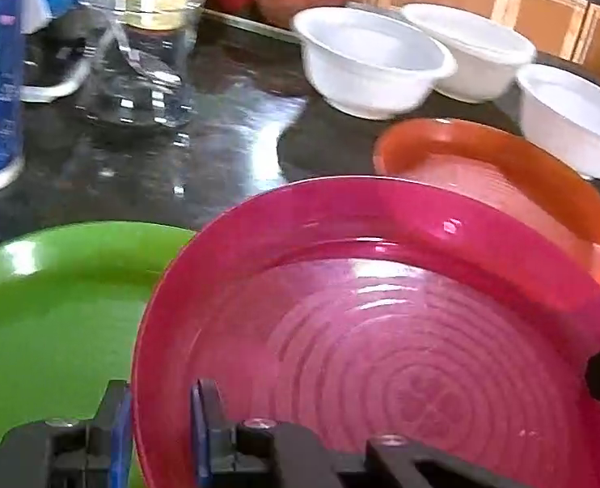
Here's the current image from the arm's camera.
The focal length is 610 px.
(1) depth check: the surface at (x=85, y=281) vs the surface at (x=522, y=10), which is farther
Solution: surface at (x=522, y=10)
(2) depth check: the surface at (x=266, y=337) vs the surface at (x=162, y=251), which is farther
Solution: surface at (x=162, y=251)
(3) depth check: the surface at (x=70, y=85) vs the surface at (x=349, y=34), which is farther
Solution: surface at (x=349, y=34)
